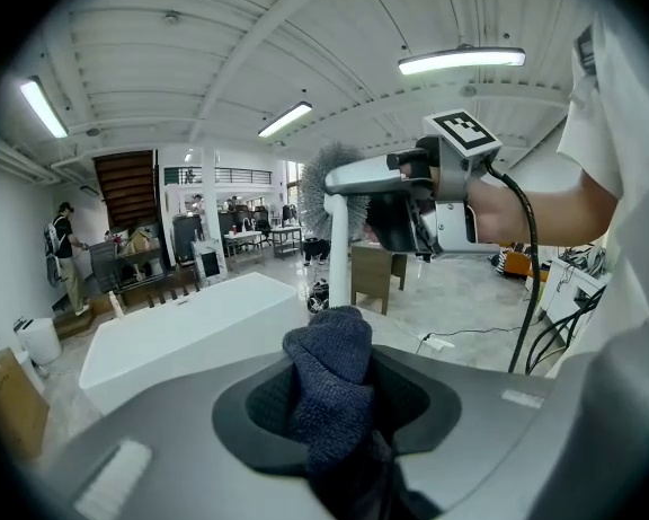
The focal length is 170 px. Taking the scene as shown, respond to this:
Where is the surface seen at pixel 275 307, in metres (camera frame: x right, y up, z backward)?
(-0.335, -0.320, -1.115)

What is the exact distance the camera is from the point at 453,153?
0.108 metres

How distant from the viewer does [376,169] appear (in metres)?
0.140

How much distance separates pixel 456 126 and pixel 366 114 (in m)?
3.467

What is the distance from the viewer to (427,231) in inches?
5.51

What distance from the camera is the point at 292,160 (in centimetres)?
420.9

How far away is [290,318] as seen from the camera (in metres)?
1.229

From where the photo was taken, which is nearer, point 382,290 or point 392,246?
point 392,246

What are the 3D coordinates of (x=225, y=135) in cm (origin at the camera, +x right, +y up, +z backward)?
(-205.2, 252.5, -279.5)

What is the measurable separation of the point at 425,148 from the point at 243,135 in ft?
13.674

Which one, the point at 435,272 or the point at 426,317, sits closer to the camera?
the point at 426,317

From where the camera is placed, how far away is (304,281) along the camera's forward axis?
114.16 inches

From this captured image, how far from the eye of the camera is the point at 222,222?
342.0 centimetres

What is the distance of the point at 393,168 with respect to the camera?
5.26 inches

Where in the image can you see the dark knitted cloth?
(335, 364)

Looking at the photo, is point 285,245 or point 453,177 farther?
point 285,245

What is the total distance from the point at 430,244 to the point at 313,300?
189.0cm

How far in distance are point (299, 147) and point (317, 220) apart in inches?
192.19
